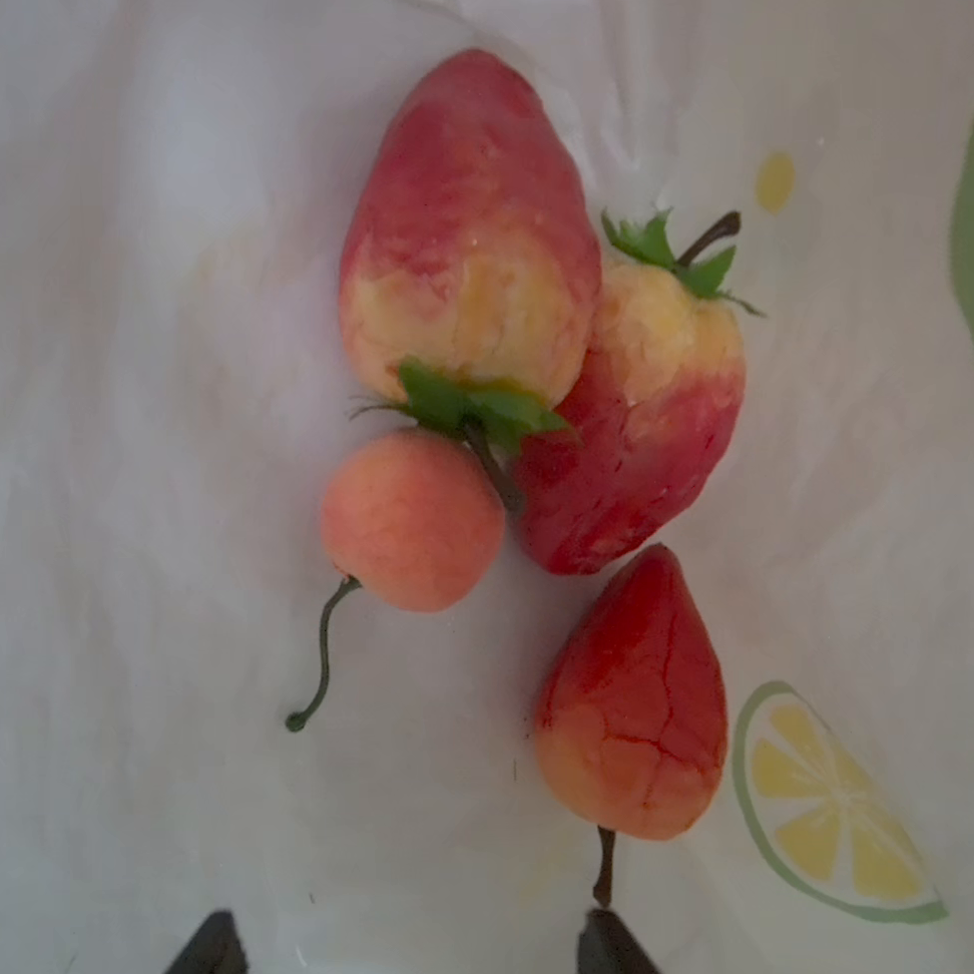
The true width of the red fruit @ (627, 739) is 48 mm.
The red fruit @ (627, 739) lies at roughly 175 mm from the camera.
